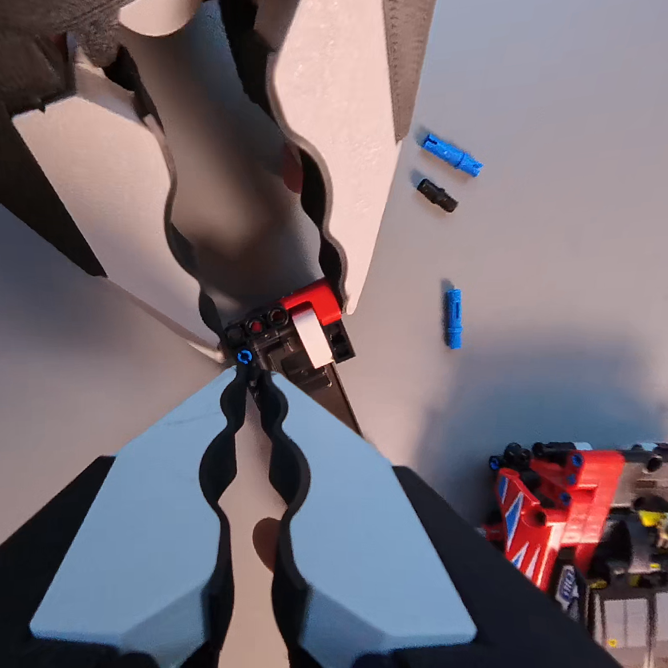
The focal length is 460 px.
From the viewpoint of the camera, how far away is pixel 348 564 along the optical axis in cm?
6.9

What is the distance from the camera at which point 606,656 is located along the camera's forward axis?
0.061 m

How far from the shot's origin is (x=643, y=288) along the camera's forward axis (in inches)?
9.03

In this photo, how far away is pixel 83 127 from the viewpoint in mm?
92

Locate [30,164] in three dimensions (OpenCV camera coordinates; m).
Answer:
(-0.062, -0.034, 0.091)

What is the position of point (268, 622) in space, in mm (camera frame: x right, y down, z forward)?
(-33, 144, 204)

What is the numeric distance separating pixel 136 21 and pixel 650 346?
23.5 cm

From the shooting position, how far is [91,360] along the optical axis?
0.166 metres

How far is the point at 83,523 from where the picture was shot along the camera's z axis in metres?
0.069

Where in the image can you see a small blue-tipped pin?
(245, 356)

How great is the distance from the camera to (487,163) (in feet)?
0.658

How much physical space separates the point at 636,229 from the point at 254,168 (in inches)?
6.26

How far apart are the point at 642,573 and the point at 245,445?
163mm

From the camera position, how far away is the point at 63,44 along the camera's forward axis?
93mm
